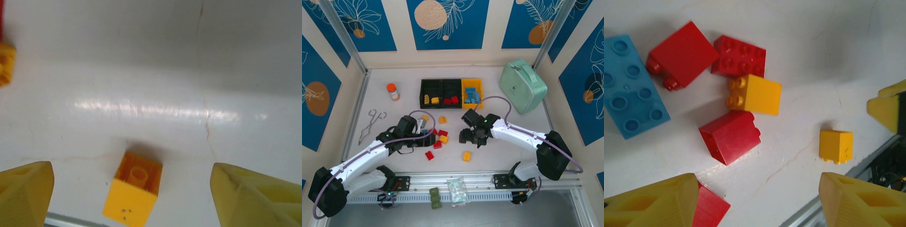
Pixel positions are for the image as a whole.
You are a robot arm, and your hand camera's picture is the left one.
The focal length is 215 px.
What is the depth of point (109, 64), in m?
0.148
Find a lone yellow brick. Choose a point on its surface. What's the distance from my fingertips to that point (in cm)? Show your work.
Where the fingertips would meet: pixel (132, 172), depth ≈ 9.4 cm
Lone yellow brick: pixel (134, 186), depth ≈ 14.1 cm
Forward = object depth − fingertip depth = 14.1 − 9.4 = 4.7 cm
Right of the fingertips ≈ 0.2 cm
Down from the fingertips ≈ 2.6 cm
Total distance = √(forward² + right² + down²) = √(4.7² + 0.2² + 2.6²) = 5.4 cm
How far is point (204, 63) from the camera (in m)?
0.132
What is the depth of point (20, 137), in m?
0.194
